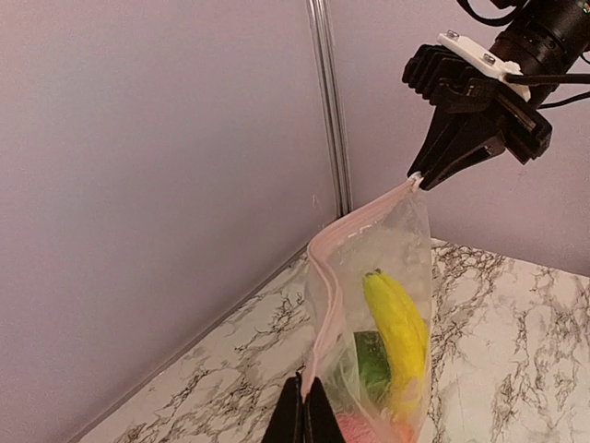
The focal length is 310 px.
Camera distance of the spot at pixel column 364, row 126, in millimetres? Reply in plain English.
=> The spot at pixel column 364, row 126 is at a depth of 711mm.
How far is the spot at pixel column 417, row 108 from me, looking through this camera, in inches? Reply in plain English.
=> The depth of the spot at pixel column 417, row 108 is 23.8in.
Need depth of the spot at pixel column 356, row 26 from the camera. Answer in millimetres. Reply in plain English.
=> The camera is separated from the spot at pixel column 356, row 26 by 589mm.
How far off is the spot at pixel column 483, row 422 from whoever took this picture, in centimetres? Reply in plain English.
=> The distance between the lens and the spot at pixel column 483, row 422 is 30.8cm.
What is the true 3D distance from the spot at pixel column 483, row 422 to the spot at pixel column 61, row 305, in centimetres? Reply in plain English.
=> Going straight from the spot at pixel column 483, row 422 to the spot at pixel column 61, row 305 covers 60.8cm.
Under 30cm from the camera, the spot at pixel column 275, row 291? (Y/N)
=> N.
